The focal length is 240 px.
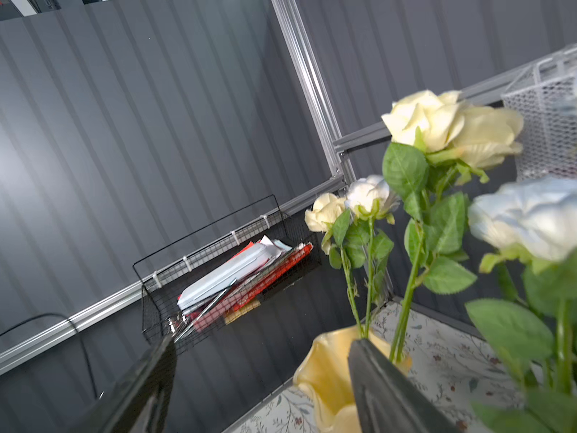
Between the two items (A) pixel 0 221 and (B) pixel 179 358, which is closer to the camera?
(A) pixel 0 221

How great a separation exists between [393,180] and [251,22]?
1.921 ft

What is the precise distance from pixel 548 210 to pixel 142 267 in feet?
2.027

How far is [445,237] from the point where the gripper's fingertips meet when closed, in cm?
24.4

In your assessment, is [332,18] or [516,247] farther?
[332,18]

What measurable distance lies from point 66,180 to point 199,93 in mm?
332

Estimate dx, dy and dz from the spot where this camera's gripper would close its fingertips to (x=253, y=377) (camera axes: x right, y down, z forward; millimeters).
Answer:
(-86, 345, 541)

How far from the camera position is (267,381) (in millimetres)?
656

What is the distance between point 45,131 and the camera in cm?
43.5

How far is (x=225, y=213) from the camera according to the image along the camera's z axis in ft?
1.935

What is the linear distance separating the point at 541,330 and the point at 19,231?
74.5cm

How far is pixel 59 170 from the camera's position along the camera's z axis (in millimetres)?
446

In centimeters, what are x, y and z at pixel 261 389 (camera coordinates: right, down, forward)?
(-7.6, 42.7, 64.7)

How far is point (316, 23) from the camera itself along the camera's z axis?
2.002 ft

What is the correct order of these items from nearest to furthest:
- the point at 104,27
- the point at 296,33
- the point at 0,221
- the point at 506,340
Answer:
1. the point at 506,340
2. the point at 0,221
3. the point at 104,27
4. the point at 296,33

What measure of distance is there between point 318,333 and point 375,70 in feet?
2.119

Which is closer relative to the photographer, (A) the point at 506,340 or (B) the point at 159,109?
(A) the point at 506,340

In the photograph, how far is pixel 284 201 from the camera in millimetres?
658

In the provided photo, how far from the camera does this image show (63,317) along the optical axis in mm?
454

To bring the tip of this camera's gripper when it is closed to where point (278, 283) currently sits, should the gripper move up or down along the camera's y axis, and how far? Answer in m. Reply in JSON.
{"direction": "down", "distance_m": 0.078}

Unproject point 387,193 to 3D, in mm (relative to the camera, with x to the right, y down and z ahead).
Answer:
(141, -32, 370)

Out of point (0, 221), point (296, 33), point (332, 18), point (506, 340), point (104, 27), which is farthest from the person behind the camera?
point (296, 33)

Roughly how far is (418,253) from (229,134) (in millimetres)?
480

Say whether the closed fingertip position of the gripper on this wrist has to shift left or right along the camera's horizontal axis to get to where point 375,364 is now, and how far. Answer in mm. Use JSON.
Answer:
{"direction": "right", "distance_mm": 35}

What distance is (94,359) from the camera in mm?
489

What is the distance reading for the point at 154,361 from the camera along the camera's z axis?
80mm

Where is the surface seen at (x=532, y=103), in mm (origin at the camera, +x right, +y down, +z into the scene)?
(250, -109, 276)
